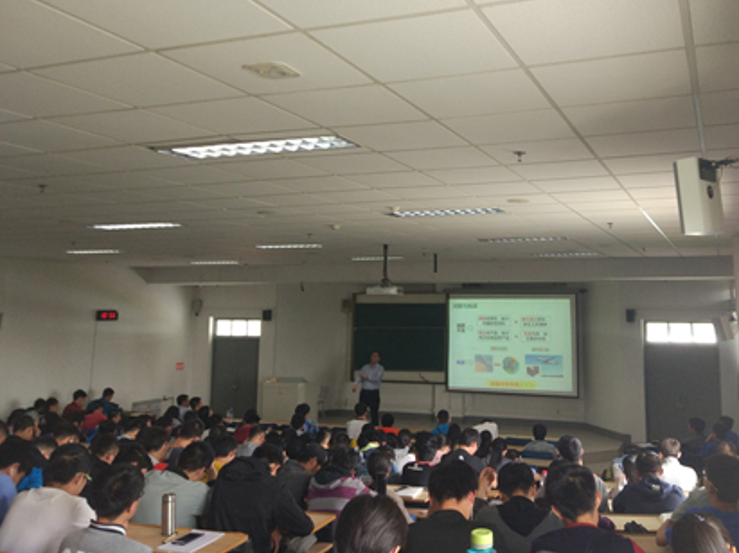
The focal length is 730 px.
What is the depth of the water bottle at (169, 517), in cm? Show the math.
Endpoints: (168, 493), (168, 537)
Physical span ≈ 21.2 cm
Span in pixels = 537 − 493 = 44 px
Depth = focal length × physical span ÷ span in pixels = 730 × 21.2 ÷ 44 = 351.7 cm
